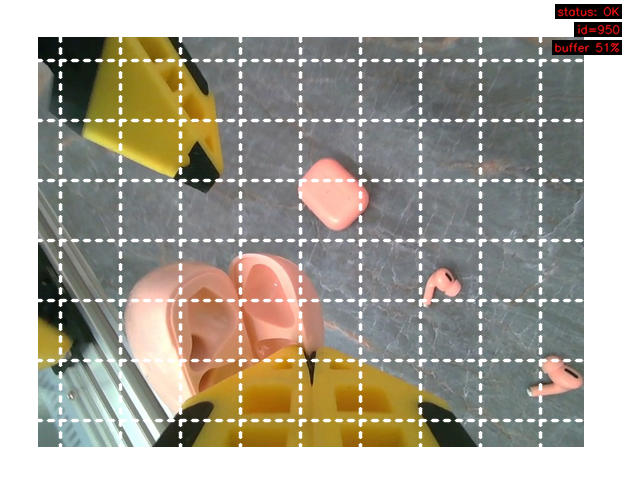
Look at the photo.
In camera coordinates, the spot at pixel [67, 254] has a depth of 42.9 centimeters.
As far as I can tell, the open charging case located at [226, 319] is 8.6 centimeters from the camera.
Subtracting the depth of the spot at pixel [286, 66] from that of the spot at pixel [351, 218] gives -5.4 centimeters.
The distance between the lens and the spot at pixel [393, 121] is 28.1 centimeters.
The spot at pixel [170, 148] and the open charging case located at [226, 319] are 7.5 centimeters apart.
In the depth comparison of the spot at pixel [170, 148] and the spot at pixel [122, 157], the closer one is the spot at pixel [170, 148].
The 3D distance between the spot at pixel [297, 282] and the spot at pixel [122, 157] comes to 40.9 centimeters.
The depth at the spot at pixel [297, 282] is 8.5 centimeters.
